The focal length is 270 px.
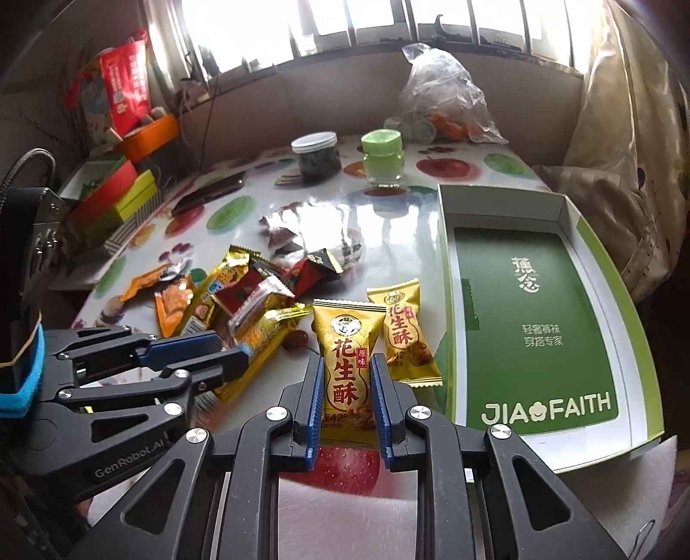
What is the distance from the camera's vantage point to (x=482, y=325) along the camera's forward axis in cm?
16.5

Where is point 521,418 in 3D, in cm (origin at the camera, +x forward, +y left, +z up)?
(11.7, -10.4, -7.3)

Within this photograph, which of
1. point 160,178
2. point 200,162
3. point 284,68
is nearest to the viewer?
point 284,68

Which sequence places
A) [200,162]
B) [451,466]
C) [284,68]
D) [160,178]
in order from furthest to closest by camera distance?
[200,162]
[160,178]
[284,68]
[451,466]

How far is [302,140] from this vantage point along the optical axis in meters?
0.358

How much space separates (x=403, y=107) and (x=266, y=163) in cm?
30.2

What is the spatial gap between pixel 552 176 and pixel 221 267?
0.674m

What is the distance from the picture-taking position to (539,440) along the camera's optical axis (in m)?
0.104

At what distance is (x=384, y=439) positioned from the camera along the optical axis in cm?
7.2

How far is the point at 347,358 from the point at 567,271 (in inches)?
8.24

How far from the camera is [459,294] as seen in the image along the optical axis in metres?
0.186

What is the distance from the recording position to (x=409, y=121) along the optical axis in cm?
41.8

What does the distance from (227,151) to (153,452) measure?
29.39 inches

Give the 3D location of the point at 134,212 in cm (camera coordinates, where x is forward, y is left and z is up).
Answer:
(46.4, 49.9, 19.4)

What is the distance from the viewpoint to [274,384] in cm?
16.9

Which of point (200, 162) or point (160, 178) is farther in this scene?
point (200, 162)

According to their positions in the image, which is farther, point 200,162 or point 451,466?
point 200,162

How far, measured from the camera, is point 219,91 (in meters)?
0.503

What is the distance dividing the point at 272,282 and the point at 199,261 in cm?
14.7

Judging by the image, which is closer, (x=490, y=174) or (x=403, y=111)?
(x=490, y=174)

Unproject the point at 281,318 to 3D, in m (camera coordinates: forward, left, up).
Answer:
(0.176, 0.042, -0.017)

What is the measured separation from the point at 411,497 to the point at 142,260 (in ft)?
1.518

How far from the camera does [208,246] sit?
31.1cm
